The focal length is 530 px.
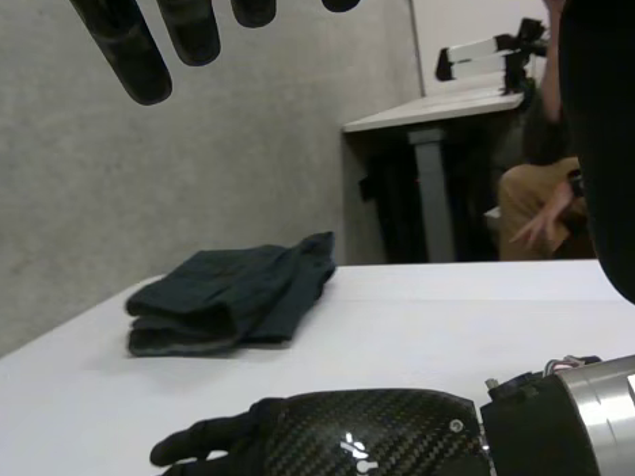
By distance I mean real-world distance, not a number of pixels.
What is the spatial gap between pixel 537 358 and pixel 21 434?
50.3 cm

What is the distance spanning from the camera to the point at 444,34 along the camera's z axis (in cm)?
250.4

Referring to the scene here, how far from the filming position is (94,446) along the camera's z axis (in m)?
0.497

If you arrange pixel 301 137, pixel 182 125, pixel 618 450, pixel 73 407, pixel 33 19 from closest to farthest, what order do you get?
1. pixel 618 450
2. pixel 73 407
3. pixel 33 19
4. pixel 182 125
5. pixel 301 137

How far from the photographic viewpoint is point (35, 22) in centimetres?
83.0

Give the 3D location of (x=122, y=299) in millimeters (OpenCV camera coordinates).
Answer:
(-322, 101, 915)

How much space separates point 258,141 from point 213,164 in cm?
19.8

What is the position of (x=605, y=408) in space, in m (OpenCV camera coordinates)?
(0.110, 0.066, 0.197)

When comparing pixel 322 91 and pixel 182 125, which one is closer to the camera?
pixel 182 125

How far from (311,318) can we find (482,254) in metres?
1.432

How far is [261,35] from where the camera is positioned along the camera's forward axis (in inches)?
54.37

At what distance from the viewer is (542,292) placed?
607 mm

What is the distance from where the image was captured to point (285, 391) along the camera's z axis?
521mm

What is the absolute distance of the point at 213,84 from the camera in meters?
1.205

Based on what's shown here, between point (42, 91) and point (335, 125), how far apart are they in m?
1.067

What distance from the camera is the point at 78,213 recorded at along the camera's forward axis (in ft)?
2.913

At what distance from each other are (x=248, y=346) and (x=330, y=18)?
144.0 cm

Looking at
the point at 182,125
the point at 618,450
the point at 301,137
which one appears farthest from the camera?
the point at 301,137

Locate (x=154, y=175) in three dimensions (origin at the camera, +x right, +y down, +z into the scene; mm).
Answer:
(-310, -120, 1038)

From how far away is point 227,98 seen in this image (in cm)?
124.9

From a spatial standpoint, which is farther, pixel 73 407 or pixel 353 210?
pixel 353 210

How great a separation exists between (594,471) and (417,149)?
1.536 meters

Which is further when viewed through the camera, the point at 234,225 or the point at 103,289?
the point at 234,225
